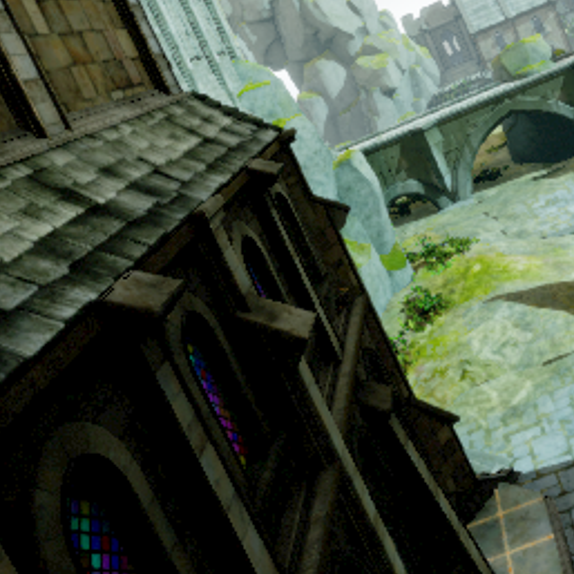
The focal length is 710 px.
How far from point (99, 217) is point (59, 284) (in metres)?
1.48

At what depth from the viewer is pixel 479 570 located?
12842 mm

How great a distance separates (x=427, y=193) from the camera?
37.5 m

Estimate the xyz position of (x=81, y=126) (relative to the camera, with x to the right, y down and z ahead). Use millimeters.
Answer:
(-2511, -2081, 9345)

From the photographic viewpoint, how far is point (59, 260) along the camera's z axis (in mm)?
6513

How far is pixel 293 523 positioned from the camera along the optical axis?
337 inches

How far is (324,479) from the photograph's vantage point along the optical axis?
364 inches

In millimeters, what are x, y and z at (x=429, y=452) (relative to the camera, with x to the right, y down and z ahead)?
(3044, 3276, 15426)

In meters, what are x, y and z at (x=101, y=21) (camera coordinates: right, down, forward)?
(-2.86, -4.20, 11.28)

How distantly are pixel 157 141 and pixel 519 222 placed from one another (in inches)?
960

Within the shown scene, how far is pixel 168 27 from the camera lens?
2171 cm

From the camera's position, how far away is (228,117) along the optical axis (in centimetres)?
1307

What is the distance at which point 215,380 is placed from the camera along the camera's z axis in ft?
28.0

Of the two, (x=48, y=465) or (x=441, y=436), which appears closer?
(x=48, y=465)

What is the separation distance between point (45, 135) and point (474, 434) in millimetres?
14111

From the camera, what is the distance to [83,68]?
33.7ft

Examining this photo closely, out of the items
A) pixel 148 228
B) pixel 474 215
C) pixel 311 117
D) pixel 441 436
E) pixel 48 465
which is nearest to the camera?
pixel 48 465

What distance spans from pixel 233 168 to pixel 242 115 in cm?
328

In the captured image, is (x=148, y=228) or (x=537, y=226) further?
(x=537, y=226)

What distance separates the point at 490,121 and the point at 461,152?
228cm

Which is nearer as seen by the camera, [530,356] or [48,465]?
[48,465]

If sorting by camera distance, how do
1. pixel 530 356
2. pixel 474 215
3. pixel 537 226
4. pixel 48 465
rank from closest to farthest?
pixel 48 465 → pixel 530 356 → pixel 537 226 → pixel 474 215

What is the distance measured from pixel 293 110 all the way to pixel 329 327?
1776 cm
